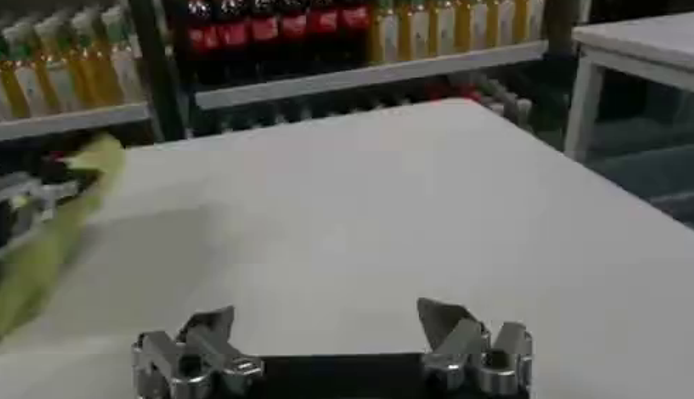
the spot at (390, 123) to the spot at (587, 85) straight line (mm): 664
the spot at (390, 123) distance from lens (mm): 641
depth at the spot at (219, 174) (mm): 535
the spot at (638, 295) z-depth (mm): 321
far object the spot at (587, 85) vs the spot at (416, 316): spot at (587, 85)
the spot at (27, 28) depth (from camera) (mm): 1015
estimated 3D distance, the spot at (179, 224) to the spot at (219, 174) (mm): 111
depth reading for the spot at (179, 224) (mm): 438
